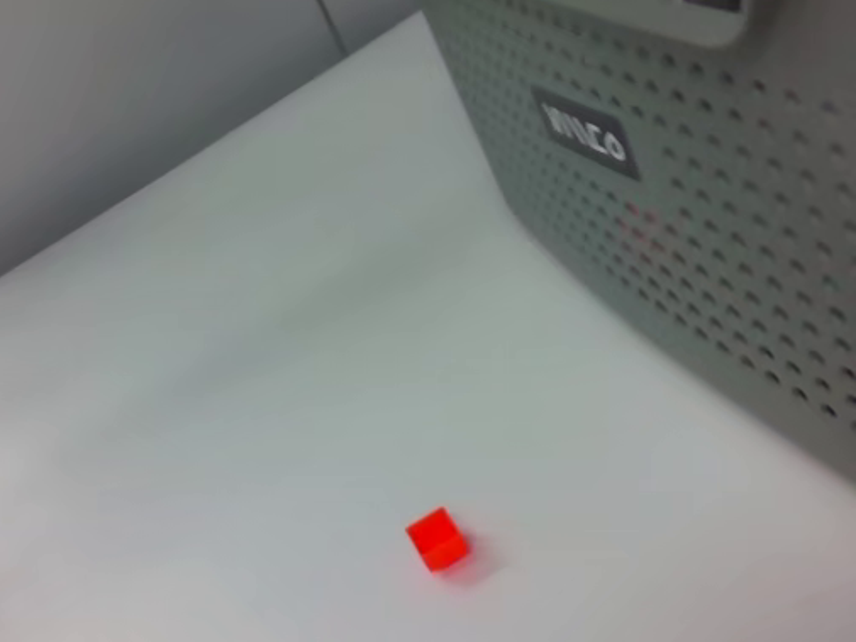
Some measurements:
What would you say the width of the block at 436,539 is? Maybe 1.6 cm.
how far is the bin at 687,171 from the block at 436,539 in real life It's about 14.4 cm.
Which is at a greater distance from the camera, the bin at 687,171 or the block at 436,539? Probably the block.
